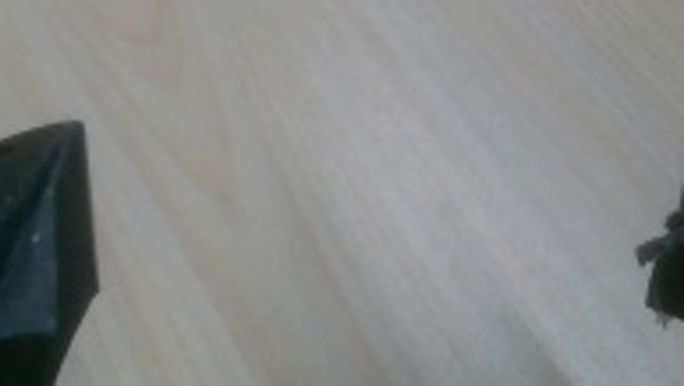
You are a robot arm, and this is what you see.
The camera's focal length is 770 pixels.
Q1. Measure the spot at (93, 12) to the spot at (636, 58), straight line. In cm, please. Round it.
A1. 12 centimetres

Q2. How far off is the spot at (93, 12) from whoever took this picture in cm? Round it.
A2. 18 centimetres from the camera.

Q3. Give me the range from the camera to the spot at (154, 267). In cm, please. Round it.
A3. I'd estimate 15 centimetres.

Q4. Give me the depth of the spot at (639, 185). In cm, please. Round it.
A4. Maybe 15 centimetres.

